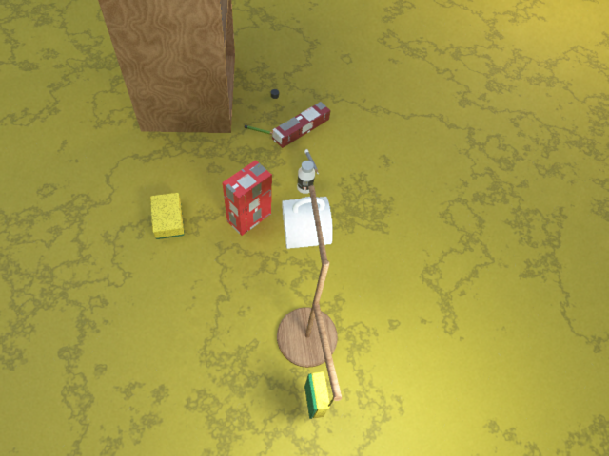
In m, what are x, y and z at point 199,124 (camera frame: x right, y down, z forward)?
(-0.292, -0.287, 1.289)

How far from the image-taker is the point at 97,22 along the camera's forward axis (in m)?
1.527

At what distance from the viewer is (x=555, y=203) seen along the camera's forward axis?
50.35 inches

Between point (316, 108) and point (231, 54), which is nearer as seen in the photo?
point (316, 108)

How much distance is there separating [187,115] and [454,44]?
0.966 meters

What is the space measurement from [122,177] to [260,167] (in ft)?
1.343

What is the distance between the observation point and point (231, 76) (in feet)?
4.681

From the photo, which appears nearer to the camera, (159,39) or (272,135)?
(159,39)

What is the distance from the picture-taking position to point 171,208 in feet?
3.717

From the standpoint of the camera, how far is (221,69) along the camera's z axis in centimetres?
113.1

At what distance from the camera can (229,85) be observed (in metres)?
1.405

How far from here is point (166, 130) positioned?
4.275 feet

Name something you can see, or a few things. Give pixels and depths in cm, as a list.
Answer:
- mug (304, 222): 83.9 cm

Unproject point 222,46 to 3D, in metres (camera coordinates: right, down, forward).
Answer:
(-0.190, -0.421, 1.073)

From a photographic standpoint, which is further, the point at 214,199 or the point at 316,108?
the point at 316,108

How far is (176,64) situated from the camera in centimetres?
111.1

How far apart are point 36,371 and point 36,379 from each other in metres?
0.016

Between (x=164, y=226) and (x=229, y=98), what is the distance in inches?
19.02
